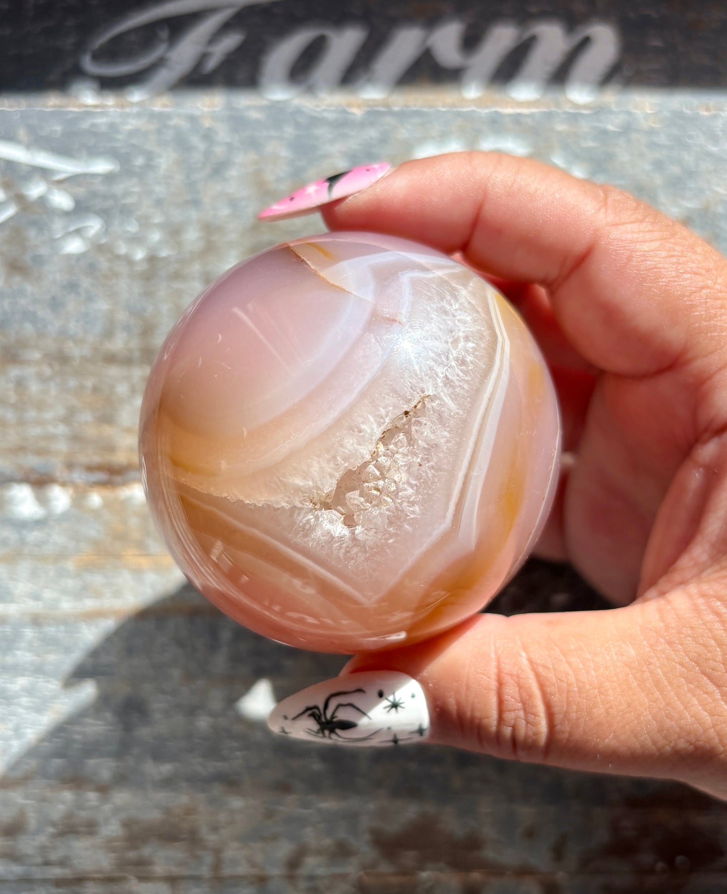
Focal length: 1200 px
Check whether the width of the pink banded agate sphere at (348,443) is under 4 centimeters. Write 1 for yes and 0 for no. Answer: 0
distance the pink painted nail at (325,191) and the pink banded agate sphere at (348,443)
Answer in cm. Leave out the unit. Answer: 6.0
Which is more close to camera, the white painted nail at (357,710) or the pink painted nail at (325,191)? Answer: white painted nail
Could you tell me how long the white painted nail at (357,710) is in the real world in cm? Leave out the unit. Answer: 2.3
